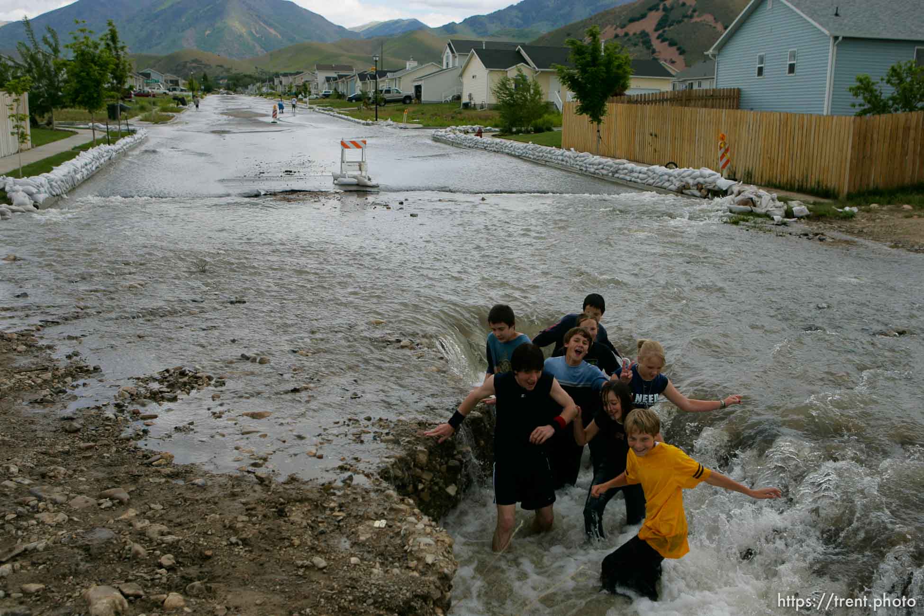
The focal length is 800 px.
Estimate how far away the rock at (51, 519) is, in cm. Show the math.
Edges: (35, 517), (68, 518)
Real size ≈ 20.2 cm
Apparent size = √((68 − 35)² + (518 − 517)²) = 33 px
Depth = focal length × real size / apparent size = 800 × 20.2 / 33 = 489.7 cm
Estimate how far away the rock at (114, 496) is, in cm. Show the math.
Edges: (99, 493), (129, 499)
Real size ≈ 20.2 cm
Apparent size = √((129 − 99)² + (499 − 493)²) = 31 px
Depth = focal length × real size / apparent size = 800 × 20.2 / 31 = 521.3 cm
